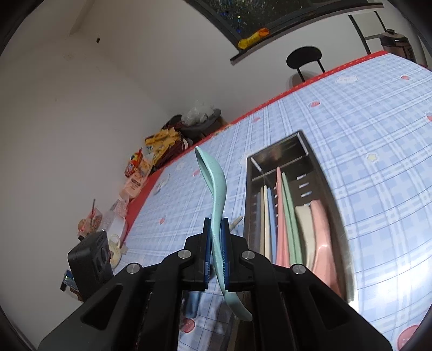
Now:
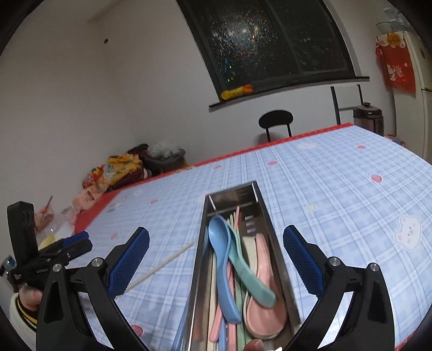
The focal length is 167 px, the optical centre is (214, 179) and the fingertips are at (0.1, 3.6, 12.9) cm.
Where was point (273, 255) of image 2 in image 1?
[334, 232]
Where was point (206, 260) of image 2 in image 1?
[257, 240]
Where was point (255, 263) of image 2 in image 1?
[312, 245]
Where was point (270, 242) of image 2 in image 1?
[329, 212]
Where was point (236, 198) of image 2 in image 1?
[282, 153]
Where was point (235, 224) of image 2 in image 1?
[285, 189]
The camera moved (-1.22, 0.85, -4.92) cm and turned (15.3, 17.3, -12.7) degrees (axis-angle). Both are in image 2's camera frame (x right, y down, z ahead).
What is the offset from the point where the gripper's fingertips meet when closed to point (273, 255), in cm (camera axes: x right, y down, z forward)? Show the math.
Same point in image 1: (334, 232)
Lens distortion: too large to triangulate
Depth ≈ 15.9 cm
Right of the camera ≈ 6.3 cm
Down from the camera ≈ 8.2 cm
Offset = (right, down, depth) − fingertips = (6.3, 8.2, 15.9) − (0.1, 3.6, 12.9) = (6.2, 4.6, 3.0) cm
If I closed now, would that point be between the fingertips? no
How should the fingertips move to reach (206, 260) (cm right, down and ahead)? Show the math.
Same point in image 1: (257, 240)
Lens distortion: small
Without the rotation = (257, 240) rotated by (-15.3, -17.3, 12.7) degrees = (187, 299)
Parallax in y = 299 − 260 = 39 px
Pixels from centre = 299 − 179 = 120 px
Depth = (focal length × move down − pixels from centre × move ahead) / parallax = (167 × 0.85 − 120 × (-4.92)) / 39 = (141.95 − (-590.4)) / 39 = 732.35 / 39 = 18.8 cm
Right of the camera ≈ -1.0 cm
Down from the camera ≈ 9.9 cm
Offset = (right, down, depth) − fingertips = (-1.0, 9.9, 18.8) − (0.1, 3.6, 12.9) = (-1.1, 6.3, 5.9) cm
If I closed now, would that point be between the fingertips? no
